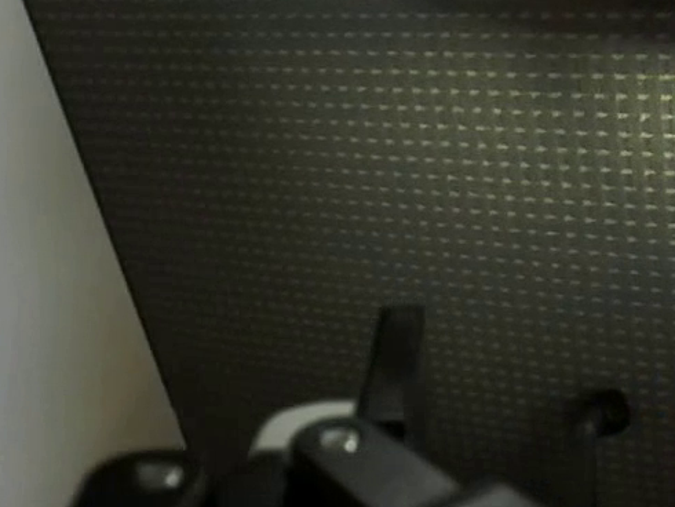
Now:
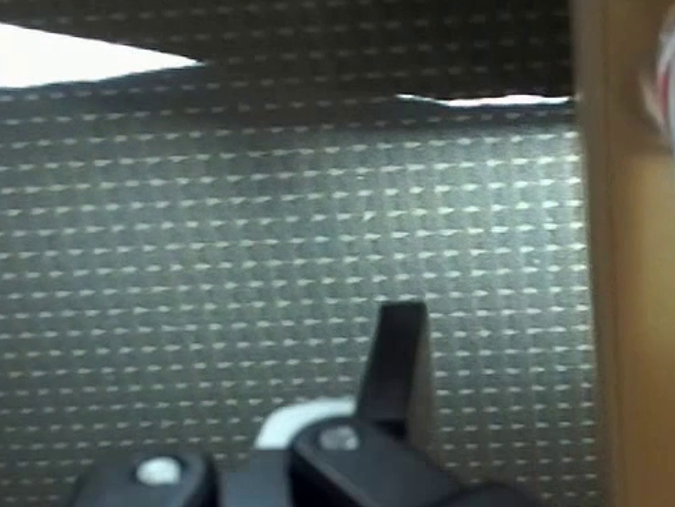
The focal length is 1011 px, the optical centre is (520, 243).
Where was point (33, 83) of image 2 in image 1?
out of view
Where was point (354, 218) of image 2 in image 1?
[632, 118]
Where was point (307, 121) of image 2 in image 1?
[598, 30]
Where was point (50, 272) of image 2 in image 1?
[385, 139]
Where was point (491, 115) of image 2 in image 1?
out of view
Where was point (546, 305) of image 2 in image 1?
out of view
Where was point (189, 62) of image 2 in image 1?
out of view
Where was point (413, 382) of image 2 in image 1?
on the gripper
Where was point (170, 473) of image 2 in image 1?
on the gripper
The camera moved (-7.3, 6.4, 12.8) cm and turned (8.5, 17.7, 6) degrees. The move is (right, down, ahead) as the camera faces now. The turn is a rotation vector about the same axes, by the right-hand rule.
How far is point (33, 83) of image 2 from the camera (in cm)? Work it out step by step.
Same point in image 1: out of view, so can't triangulate
Estimated depth ~ 102.3 cm
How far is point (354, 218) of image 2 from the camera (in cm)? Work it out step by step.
Same point in image 1: (632, 118)
Lens distortion: small
Corrected for the turn = (632, 118) rotated by (-8.5, -17.7, -6) degrees = (311, 274)
Parallax in y = 274 - 218 = 56 px
Pixels from centre = 274 - 243 = 31 px
Depth = (focal length * move down - pixels from centre * move ahead) / parallax = (1011 * 6.4 - 31 * 12.8) / 56 = (6470.4 - 396.8) / 56 = 6073.6 / 56 = 108.5 cm
